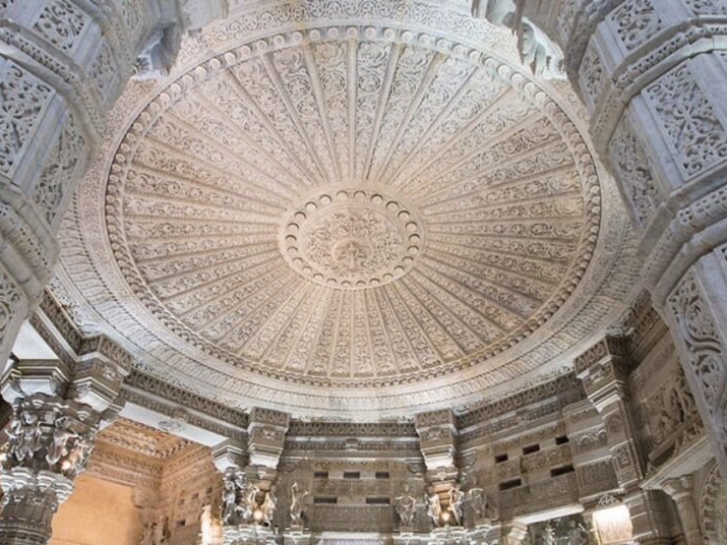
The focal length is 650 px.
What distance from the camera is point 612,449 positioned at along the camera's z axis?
9.78m

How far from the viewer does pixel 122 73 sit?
4.77 meters

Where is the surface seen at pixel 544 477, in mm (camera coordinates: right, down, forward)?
(3079, 3489, 11121)

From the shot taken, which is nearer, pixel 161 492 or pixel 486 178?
pixel 486 178

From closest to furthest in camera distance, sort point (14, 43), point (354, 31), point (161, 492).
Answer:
point (14, 43), point (354, 31), point (161, 492)

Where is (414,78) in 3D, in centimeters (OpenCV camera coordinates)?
(66, -252, 843)

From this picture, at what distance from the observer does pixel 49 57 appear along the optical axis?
390 centimetres

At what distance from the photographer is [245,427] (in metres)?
12.4

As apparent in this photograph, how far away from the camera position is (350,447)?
12763 millimetres

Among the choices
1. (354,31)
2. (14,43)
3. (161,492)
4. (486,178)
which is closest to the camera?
(14,43)

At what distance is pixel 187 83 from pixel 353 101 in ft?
7.04

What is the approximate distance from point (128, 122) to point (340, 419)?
709 cm

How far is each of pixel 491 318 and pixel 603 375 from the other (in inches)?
76.8

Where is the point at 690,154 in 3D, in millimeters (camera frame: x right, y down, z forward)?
(1794, -650, 3604)

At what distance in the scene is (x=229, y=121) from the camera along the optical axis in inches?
340

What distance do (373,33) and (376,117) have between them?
3.98 feet

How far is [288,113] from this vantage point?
8670mm

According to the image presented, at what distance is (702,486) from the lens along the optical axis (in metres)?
8.28

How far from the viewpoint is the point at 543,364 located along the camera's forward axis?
450 inches

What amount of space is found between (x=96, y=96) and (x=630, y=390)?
28.9ft

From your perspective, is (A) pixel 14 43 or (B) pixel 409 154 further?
(B) pixel 409 154

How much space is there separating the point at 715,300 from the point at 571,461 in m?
8.37

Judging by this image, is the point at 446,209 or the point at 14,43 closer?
the point at 14,43
